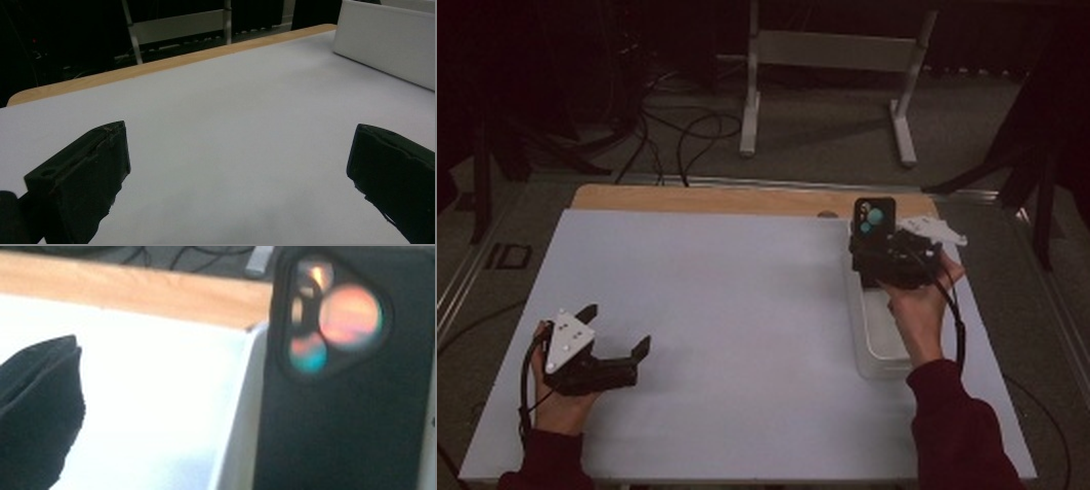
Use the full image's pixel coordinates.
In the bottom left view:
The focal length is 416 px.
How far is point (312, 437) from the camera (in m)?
0.194
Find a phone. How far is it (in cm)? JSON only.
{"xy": [346, 401], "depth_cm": 19.3}
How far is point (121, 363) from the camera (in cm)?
32.9
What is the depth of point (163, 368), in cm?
32.3
